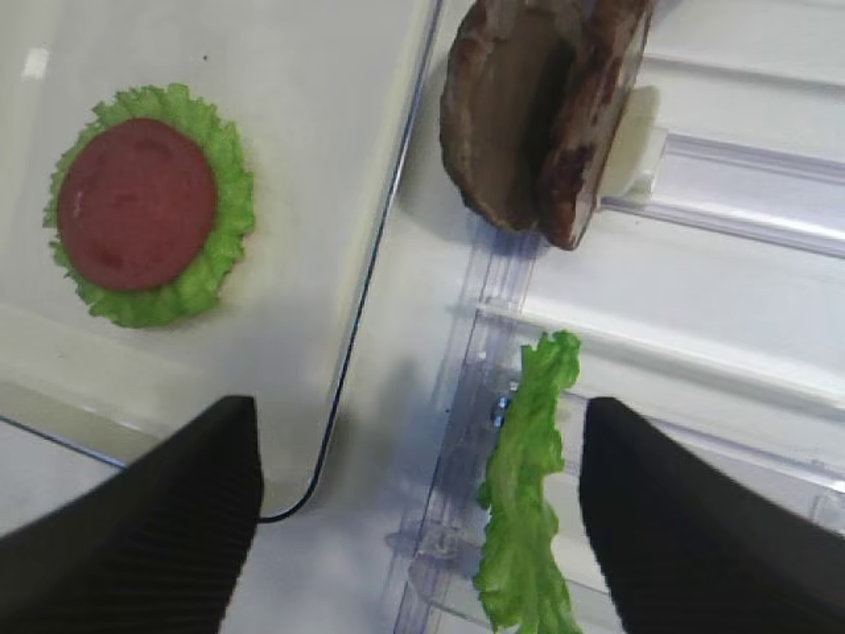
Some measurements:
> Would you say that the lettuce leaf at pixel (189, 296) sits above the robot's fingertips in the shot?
Yes.
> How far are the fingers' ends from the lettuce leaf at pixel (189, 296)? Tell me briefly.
The fingertips are 0.21m from the lettuce leaf at pixel (189, 296).
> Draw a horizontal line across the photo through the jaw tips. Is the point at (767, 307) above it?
Yes.
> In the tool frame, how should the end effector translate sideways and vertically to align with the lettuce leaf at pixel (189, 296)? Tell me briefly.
Move 0.11m to the left and 0.04m down.
